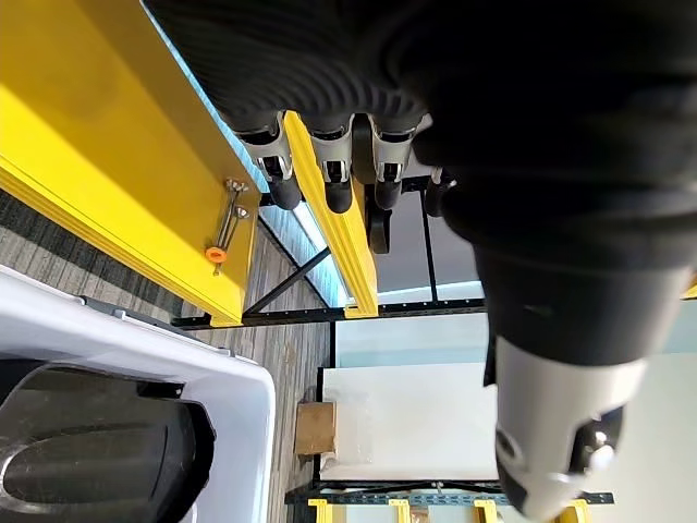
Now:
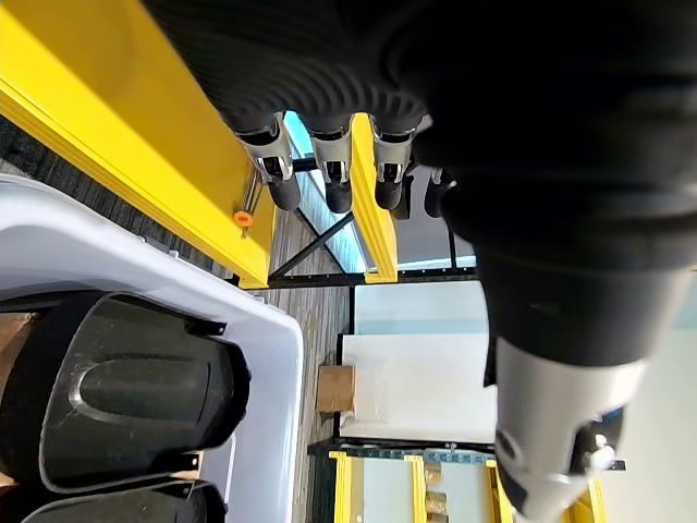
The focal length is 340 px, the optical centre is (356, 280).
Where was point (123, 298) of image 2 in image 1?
[58, 368]
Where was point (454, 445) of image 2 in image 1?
[441, 483]
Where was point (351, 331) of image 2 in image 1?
[332, 364]
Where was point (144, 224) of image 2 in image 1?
[107, 265]
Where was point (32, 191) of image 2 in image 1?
out of view
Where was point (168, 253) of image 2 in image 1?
[113, 314]
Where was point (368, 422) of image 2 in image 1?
[351, 463]
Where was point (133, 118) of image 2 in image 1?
[97, 156]
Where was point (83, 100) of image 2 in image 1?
[41, 139]
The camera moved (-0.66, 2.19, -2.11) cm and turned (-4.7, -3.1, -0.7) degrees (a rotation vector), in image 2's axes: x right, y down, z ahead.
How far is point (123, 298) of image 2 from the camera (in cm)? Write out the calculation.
Same point in image 1: (58, 368)
Lens distortion: small
Without the rotation = (58, 368) rotated by (4.7, 3.1, 0.7) degrees = (93, 332)
Parallax in y = 332 - 298 = 34 px
Pixels from centre = 332 - 280 = 52 px
Depth = (focal length * move down - pixels from centre * move ahead) / parallax = (340 * 2.19 - 52 * (-2.11)) / 34 = (744.6 - (-109.72)) / 34 = 854.32 / 34 = 25.1 cm
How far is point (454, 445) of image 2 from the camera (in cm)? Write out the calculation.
Same point in image 1: (441, 483)
Lens distortion: small
Without the rotation = (441, 483) rotated by (4.7, 3.1, 0.7) degrees = (454, 451)
Parallax in y = 451 - 445 = 6 px, too small to triangulate
Depth: about 164.3 cm
